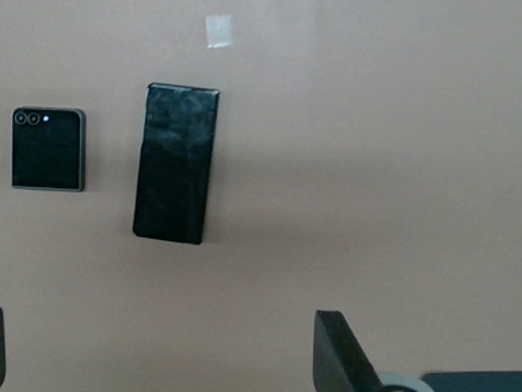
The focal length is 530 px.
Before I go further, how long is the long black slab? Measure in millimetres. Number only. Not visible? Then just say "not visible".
158
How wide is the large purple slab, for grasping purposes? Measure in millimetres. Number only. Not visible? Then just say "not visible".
not visible
